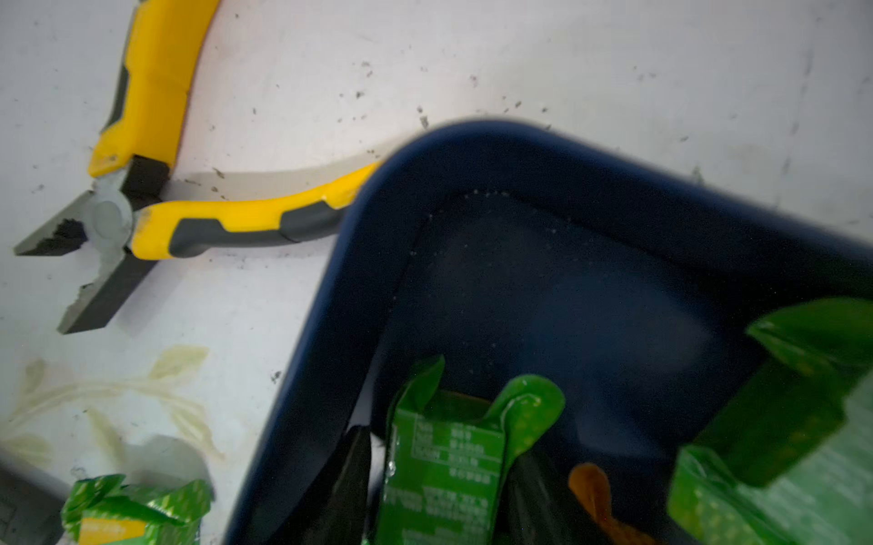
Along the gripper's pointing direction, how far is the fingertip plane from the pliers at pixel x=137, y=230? 3.1 centimetres along the approach axis.
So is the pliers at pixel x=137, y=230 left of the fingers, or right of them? Left, I think.
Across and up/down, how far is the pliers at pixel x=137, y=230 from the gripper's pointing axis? Move the gripper 9.7 centimetres left and 5.4 centimetres up.
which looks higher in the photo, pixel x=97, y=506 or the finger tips In the photo, the finger tips appear higher than pixel x=97, y=506.
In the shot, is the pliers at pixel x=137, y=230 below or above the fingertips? In the shot, the pliers at pixel x=137, y=230 is above the fingertips.
